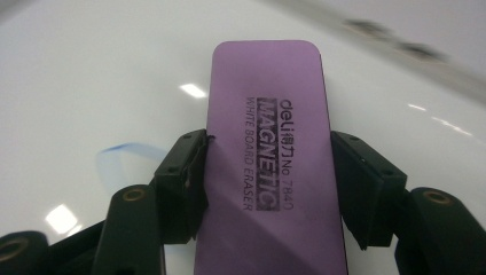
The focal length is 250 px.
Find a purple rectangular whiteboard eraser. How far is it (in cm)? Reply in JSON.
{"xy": [271, 233], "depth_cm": 7.7}
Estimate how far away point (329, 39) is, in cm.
15.3
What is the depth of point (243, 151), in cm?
8.6
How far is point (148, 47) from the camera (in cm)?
15.5
